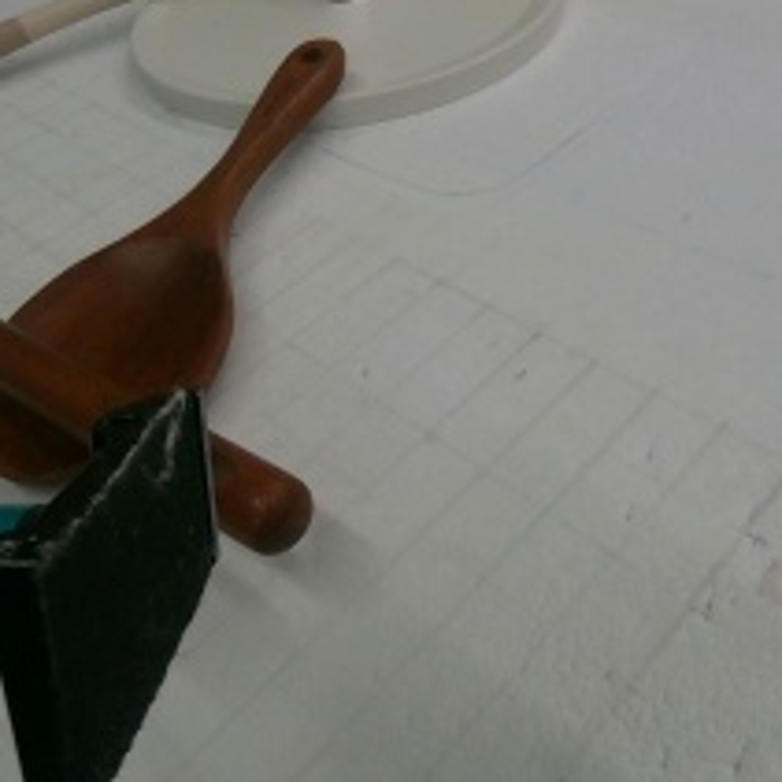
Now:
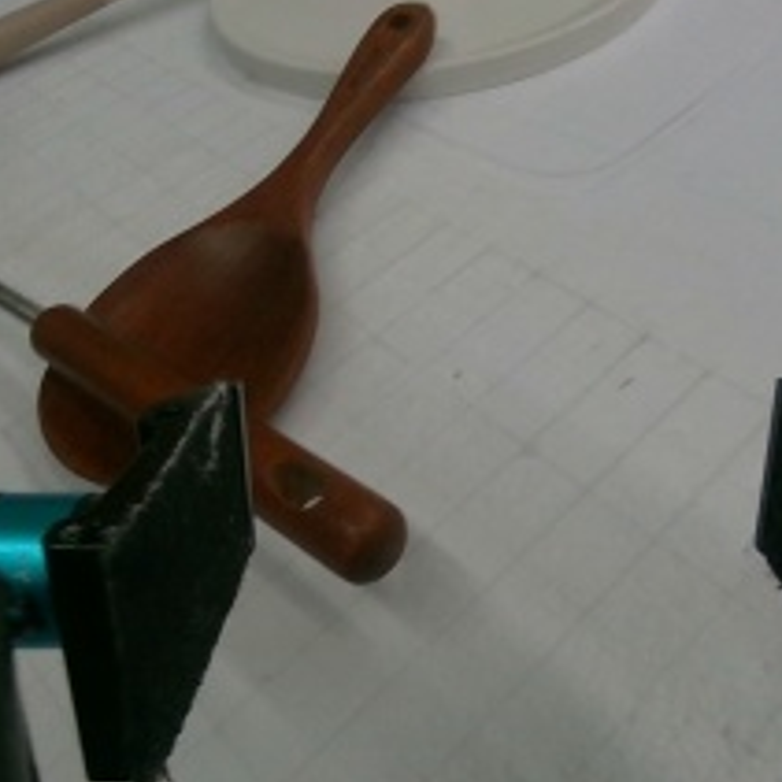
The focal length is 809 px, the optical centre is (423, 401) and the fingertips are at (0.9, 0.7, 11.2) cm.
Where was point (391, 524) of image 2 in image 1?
[296, 497]
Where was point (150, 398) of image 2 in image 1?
[72, 399]
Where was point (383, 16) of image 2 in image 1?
[295, 52]
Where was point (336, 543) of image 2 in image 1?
[244, 515]
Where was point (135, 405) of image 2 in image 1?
[56, 406]
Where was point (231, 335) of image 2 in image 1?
[150, 341]
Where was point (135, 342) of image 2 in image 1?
[57, 348]
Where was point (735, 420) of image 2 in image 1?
[619, 404]
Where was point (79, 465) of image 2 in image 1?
[0, 466]
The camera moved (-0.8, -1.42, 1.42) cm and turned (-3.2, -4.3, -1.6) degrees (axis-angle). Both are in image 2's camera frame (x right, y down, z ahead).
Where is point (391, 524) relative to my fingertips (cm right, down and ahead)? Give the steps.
Match in image 1: (296, 497)
Lens distortion: small
Without the rotation = (296, 497) rotated by (3.2, 4.3, 1.6) degrees = (356, 448)
Shift in y = 448 - 524 = -76 px
Pixels from centre = 448 - 401 = 47 px
Depth = (focal length * move down - pixels from centre * move ahead) / shift = (809 * (-1.42) - 47 * 1.42) / (-76) = (-1148.78 - 66.74) / (-76) = -1215.52 / (-76) = 16.0 cm
Right of the camera = (x - centre x) * depth / focal length = (391 - 423) * 16.0 / 809 = -0.6 cm
Down from the camera = (y - centre y) * depth / focal length = (524 - 401) * 16.0 / 809 = 2.4 cm
From the fingertips = (right, down, depth) - fingertips = (-0.6, 2.4, 16.0) - (0.9, 0.7, 11.2) = (-1.5, 1.7, 4.8) cm
If I closed now, would that point be between the fingertips? no
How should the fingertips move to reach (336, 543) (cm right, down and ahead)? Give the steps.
Match in image 1: (244, 515)
Lens distortion: small
Without the rotation = (244, 515) rotated by (3.2, 4.3, 1.6) degrees = (305, 464)
Shift in y = 464 - 543 = -79 px
Pixels from centre = 464 - 401 = 63 px
Depth = (focal length * move down - pixels from centre * move ahead) / shift = (809 * (-1.42) - 63 * 1.42) / (-79) = (-1148.78 - 89.46) / (-79) = -1238.24 / (-79) = 15.7 cm
Right of the camera = (x - centre x) * depth / focal length = (336 - 423) * 15.7 / 809 = -1.7 cm
Down from the camera = (y - centre y) * depth / focal length = (543 - 401) * 15.7 / 809 = 2.8 cm
From the fingertips = (right, down, depth) - fingertips = (-1.7, 2.8, 15.7) - (0.9, 0.7, 11.2) = (-2.6, 2.1, 4.5) cm
If I closed now, would that point be between the fingertips? no
